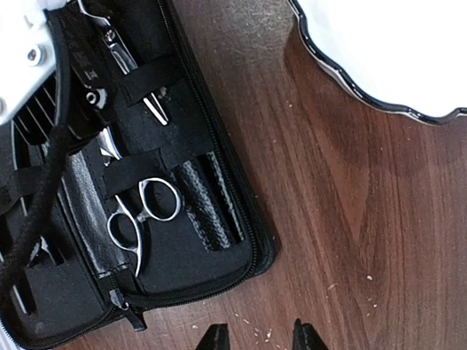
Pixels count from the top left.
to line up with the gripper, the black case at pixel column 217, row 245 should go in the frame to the right.
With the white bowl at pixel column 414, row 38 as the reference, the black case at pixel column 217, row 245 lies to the left in the picture.
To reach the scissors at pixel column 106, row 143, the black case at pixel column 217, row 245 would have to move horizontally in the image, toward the left.
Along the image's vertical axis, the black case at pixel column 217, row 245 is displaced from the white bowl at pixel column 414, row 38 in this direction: down.
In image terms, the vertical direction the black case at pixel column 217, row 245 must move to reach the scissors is up.
